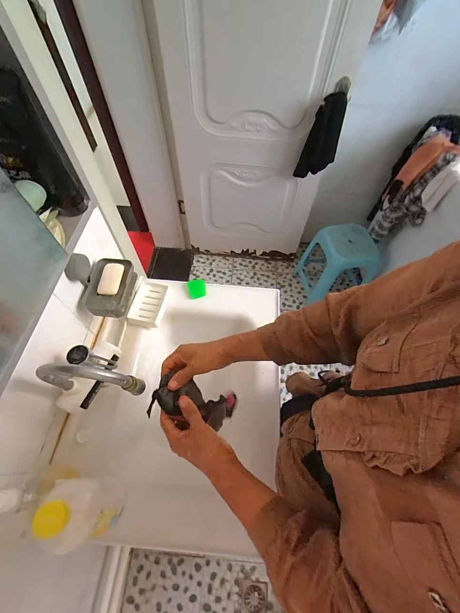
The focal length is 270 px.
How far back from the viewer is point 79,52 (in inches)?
47.55

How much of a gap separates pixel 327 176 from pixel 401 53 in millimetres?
515

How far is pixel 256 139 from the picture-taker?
1.185m

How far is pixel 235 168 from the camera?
131.5 cm

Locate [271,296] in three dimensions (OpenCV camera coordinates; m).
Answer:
(0.116, -0.027, 0.750)

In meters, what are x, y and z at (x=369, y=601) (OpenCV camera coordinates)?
(0.126, 0.265, 0.239)

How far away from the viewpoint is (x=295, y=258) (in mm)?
1815

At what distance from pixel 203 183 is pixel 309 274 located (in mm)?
890

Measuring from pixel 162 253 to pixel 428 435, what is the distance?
1882 millimetres

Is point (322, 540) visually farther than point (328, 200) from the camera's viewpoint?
No

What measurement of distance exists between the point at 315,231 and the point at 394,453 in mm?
1762

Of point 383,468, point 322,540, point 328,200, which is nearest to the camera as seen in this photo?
point 383,468

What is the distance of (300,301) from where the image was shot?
66.43 inches

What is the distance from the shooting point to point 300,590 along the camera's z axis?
280mm

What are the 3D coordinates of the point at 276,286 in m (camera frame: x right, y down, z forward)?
(0.308, -0.133, 1.752)

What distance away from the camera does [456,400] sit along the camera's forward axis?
19.0 cm

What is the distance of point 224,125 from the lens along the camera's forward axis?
117.2 centimetres

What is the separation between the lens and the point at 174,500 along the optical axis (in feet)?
1.756

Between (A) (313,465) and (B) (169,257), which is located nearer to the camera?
(A) (313,465)

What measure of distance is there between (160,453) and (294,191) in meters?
1.272

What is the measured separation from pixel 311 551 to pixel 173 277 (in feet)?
5.841

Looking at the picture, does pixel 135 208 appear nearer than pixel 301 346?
No

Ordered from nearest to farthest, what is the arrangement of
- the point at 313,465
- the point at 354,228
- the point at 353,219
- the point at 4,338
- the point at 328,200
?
the point at 4,338, the point at 313,465, the point at 354,228, the point at 328,200, the point at 353,219
